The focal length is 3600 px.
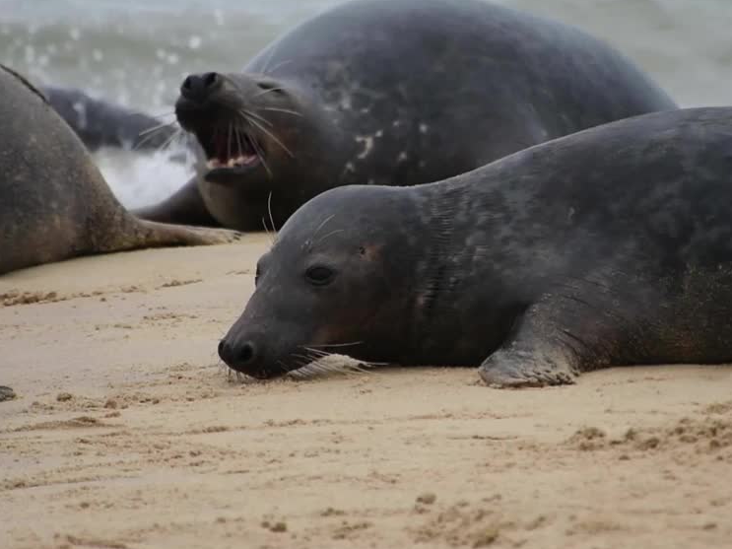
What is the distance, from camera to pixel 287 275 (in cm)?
984

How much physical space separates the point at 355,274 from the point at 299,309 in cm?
19

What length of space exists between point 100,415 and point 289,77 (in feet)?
23.4

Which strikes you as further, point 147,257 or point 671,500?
point 147,257

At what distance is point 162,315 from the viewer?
1191 cm

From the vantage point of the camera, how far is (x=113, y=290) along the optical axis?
13105mm

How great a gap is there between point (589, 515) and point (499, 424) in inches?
70.1

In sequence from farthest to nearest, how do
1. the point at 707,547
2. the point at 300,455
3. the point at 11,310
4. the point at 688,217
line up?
the point at 11,310, the point at 688,217, the point at 300,455, the point at 707,547

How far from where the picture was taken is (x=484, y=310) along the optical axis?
31.8 ft

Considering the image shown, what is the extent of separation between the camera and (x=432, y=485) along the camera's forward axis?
6697 mm

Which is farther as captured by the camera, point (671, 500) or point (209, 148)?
point (209, 148)

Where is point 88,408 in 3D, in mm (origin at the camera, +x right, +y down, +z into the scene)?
(-687, 331, 8928)

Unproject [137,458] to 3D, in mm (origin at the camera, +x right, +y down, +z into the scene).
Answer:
(-482, 388, 7610)

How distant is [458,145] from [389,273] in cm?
561

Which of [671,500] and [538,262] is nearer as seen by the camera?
[671,500]

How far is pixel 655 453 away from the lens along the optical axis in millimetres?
6920

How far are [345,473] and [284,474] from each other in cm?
14

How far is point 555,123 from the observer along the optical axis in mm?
15403

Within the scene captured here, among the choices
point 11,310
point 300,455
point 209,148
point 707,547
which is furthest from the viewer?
point 209,148

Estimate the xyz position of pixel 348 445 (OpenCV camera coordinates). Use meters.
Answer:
(-0.04, 0.36, 7.60)

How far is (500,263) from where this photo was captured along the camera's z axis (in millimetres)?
9728

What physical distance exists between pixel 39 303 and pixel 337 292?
10.4 ft

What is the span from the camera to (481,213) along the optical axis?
996 centimetres
